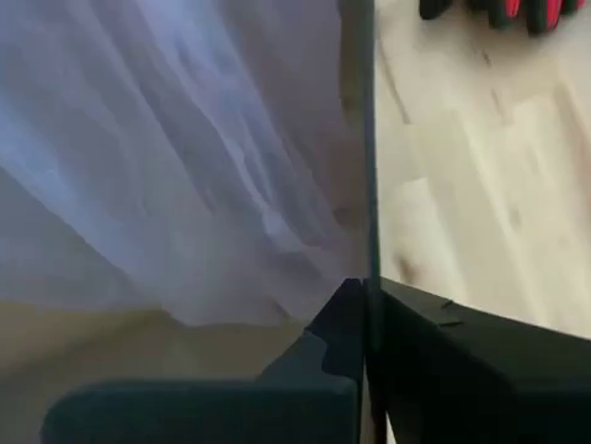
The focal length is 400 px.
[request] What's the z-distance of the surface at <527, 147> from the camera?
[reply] 31.1 centimetres
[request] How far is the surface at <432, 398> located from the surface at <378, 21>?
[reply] 35.4 centimetres
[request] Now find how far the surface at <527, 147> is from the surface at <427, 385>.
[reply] 30.8 centimetres
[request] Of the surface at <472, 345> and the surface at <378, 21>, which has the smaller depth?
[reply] the surface at <472, 345>
